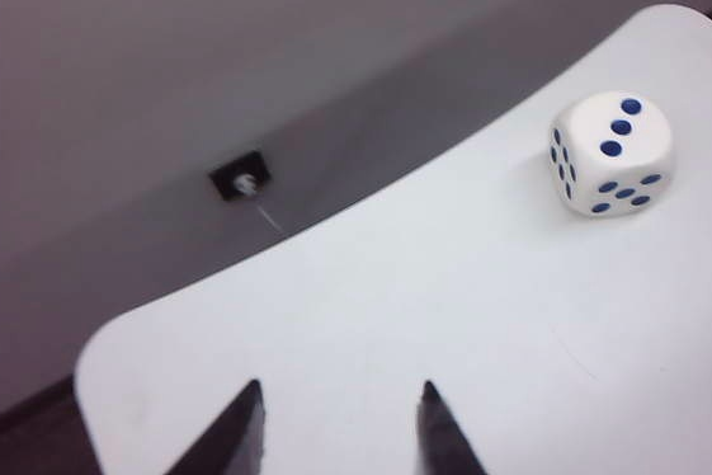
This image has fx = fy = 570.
The scene depth at the dice is 45.4 centimetres.
In reality, the dice is 10.2 centimetres wide.
